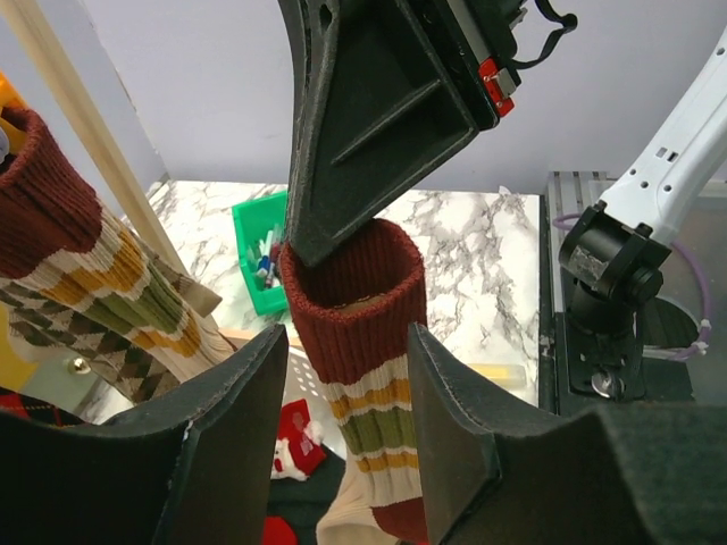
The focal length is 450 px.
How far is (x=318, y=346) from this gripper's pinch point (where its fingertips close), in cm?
1.1

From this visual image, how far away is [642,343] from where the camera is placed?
484 mm

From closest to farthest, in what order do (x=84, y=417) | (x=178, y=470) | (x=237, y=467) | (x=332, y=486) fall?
1. (x=178, y=470)
2. (x=237, y=467)
3. (x=332, y=486)
4. (x=84, y=417)

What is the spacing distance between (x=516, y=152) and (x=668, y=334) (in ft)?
1.20

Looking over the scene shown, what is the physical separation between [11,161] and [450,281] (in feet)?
1.65

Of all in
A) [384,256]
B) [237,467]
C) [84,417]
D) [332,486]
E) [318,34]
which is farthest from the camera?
[84,417]

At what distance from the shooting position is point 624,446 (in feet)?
0.10

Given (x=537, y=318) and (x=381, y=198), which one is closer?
(x=381, y=198)

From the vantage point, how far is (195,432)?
0.07 m

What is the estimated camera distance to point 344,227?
16.3 cm

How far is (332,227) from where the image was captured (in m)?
0.16

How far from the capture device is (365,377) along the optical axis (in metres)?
0.16

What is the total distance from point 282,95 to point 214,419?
0.76 m

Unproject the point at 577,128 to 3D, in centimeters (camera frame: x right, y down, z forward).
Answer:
(32.2, -22.9, 67.7)

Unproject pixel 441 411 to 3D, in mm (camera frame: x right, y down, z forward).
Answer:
(14, 25, 82)

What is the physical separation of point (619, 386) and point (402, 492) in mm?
328

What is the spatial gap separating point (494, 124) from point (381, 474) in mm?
159

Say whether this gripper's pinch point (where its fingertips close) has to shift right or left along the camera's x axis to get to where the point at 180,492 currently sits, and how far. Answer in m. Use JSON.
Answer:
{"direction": "left", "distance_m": 0.020}

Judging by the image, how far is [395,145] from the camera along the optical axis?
6.53 inches

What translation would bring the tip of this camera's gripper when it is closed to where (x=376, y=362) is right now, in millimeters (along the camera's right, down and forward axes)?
(10, 11, 8)

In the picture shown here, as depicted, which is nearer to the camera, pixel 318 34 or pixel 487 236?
pixel 318 34

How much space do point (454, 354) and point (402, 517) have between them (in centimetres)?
28.6

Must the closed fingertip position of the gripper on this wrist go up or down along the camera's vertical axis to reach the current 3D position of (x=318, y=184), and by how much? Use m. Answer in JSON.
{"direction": "up", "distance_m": 0.052}

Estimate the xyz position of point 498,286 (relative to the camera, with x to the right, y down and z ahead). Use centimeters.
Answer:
(17.0, 1.1, 57.8)

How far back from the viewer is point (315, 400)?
47.5 centimetres

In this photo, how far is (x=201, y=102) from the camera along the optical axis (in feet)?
2.60

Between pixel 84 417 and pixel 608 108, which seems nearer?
pixel 84 417
